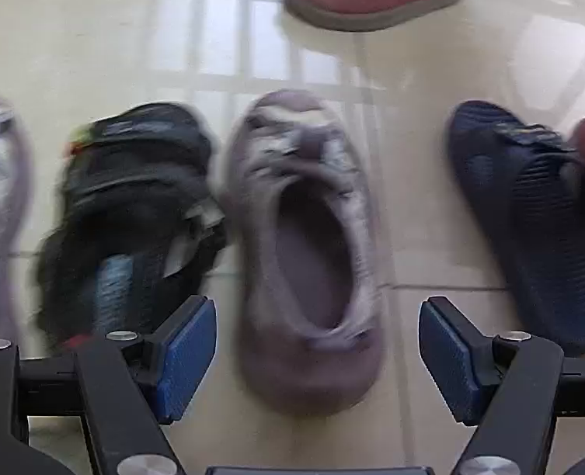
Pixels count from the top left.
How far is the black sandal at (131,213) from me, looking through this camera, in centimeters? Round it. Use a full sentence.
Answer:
The range from the camera to the black sandal at (131,213) is 26 cm.
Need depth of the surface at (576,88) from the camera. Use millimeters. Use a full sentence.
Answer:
Measured from the camera, the surface at (576,88) is 485 mm away.
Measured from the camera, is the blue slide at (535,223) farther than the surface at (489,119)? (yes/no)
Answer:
no
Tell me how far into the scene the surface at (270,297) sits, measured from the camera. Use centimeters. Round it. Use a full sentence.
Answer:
Along the camera's viewing axis, the surface at (270,297) is 24 cm out.
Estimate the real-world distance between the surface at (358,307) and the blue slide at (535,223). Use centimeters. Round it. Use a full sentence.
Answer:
The segment joining the surface at (358,307) and the blue slide at (535,223) has a length of 16 cm.
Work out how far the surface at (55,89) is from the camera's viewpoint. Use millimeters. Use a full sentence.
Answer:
Along the camera's viewing axis, the surface at (55,89) is 371 mm out.
